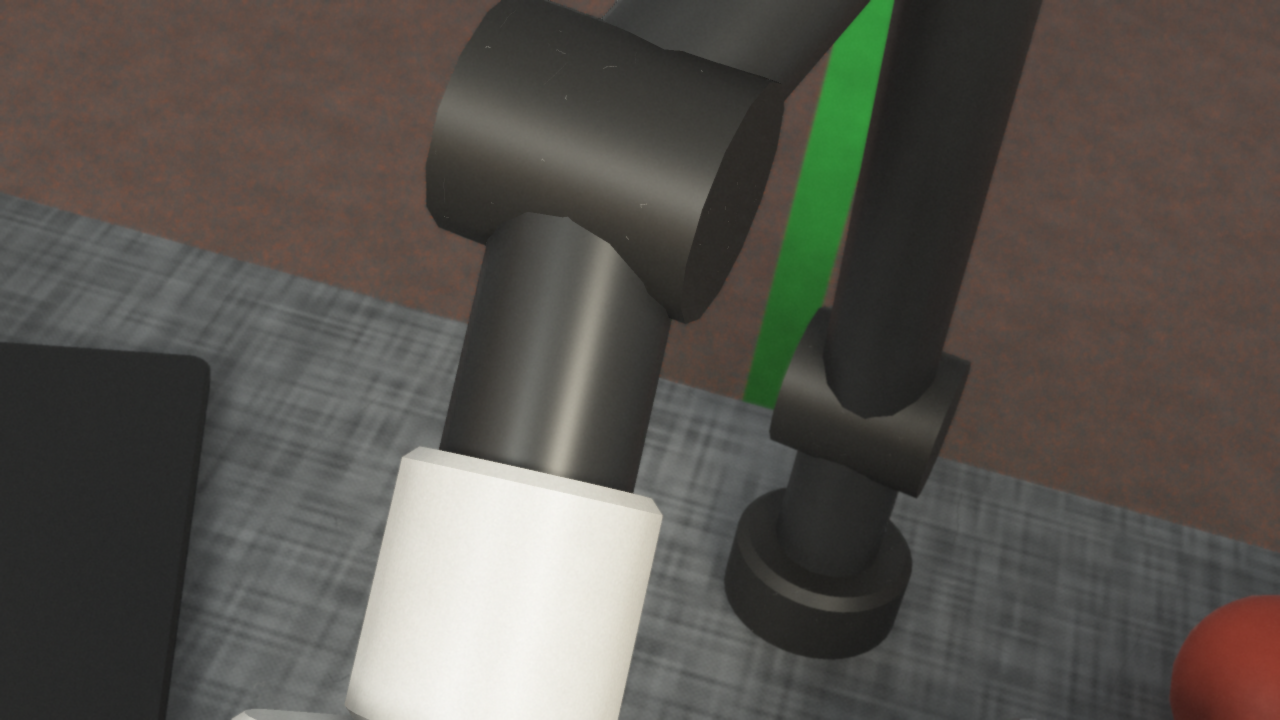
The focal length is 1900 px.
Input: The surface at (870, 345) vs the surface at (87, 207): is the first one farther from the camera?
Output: no
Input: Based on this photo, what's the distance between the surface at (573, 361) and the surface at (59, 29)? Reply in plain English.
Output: The distance from the surface at (573, 361) to the surface at (59, 29) is 260.7 cm.
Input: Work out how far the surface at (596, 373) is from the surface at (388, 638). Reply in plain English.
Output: distance from the surface at (596, 373) to the surface at (388, 638) is roughly 6.8 cm
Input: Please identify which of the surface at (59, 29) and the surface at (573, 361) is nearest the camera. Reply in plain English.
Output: Checking the surface at (59, 29) against the surface at (573, 361), the one with less depth is the surface at (573, 361).
